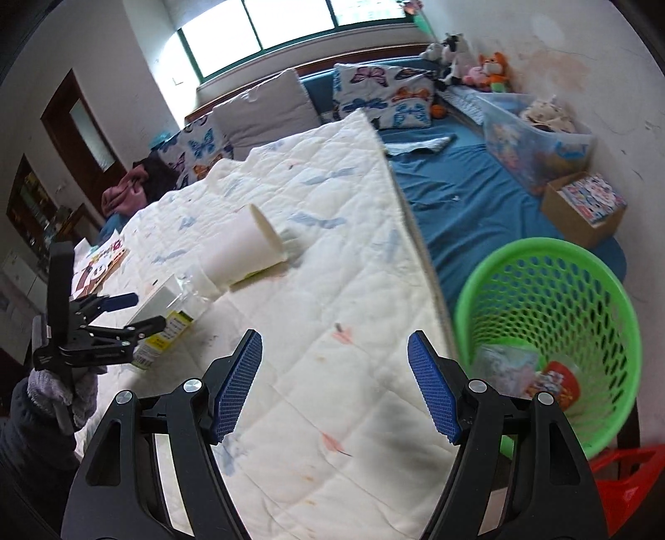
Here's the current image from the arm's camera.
the cup at (x=245, y=249) camera range	25 cm.
the spot at (x=130, y=366) camera range	26 cm.
the spot at (x=196, y=179) vs the bottle at (x=166, y=315) nearer camera	The bottle at (x=166, y=315).
camera distance difference the quilt at (x=332, y=290) vs the spot at (x=387, y=347)	5 cm.
the cup at (x=245, y=249) to the bottle at (x=166, y=315) straight line	12 cm.
